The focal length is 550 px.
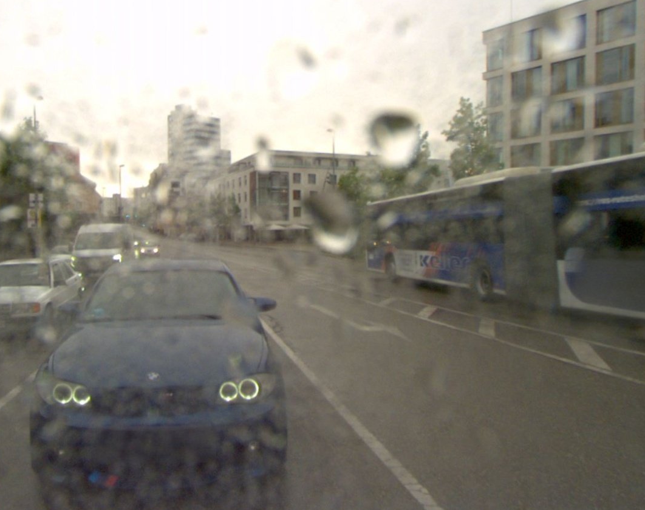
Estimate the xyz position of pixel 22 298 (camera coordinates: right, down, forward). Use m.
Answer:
(-5.47, 0.79, 9.07)

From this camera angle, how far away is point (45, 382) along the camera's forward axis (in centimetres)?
342

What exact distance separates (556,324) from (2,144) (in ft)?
140

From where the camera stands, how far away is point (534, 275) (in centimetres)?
1226

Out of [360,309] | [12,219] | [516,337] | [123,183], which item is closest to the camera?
[516,337]

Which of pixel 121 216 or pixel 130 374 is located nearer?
pixel 130 374

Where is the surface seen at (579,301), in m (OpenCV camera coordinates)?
(4.26, 0.82, 11.09)

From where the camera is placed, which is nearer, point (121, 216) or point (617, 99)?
point (617, 99)

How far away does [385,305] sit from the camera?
1429 cm

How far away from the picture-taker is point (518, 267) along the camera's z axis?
1271 cm

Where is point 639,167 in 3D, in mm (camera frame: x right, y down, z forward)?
(4483, -1305, 9600)

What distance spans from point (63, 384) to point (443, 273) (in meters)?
13.5

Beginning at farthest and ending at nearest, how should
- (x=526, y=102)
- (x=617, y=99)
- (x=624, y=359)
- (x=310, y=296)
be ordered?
(x=526, y=102), (x=617, y=99), (x=310, y=296), (x=624, y=359)

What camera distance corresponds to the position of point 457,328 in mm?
10839

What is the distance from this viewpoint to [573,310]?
1123cm

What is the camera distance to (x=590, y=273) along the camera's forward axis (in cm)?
1077

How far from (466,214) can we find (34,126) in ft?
152

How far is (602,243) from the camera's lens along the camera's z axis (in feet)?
34.6

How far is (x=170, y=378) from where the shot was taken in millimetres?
3400

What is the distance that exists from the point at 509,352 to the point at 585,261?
3.08 meters

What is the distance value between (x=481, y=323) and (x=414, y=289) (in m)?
6.29

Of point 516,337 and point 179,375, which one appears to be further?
point 516,337

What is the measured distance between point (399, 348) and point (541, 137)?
48.6 metres
